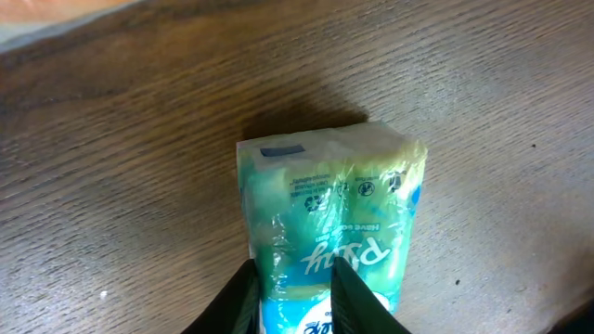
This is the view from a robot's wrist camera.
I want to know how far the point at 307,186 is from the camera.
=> 7.6 cm
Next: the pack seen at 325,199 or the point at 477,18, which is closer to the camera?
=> the pack seen at 325,199
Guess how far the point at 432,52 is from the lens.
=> 10.4 cm
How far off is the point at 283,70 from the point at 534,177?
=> 14.7 cm
